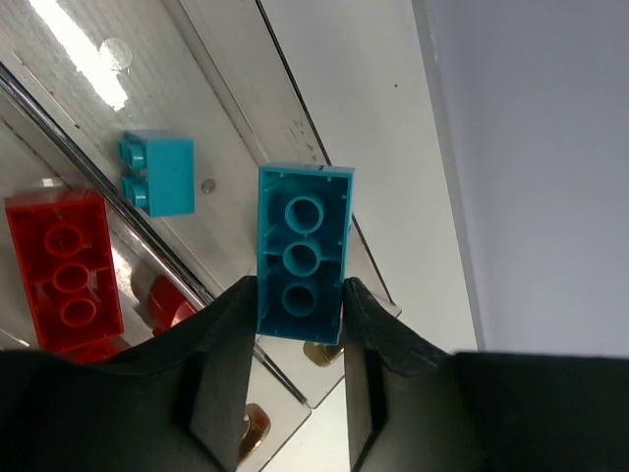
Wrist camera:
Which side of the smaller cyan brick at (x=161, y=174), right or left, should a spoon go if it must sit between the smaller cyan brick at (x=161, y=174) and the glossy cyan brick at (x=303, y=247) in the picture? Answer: Right.
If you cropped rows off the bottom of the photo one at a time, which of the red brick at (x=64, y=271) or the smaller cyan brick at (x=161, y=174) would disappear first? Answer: The red brick.
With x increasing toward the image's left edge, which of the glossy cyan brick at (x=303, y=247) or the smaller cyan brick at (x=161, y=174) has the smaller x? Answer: The glossy cyan brick.
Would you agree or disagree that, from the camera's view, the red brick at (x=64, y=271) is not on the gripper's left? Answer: Disagree.
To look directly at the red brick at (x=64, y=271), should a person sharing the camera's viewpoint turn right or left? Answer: Left.
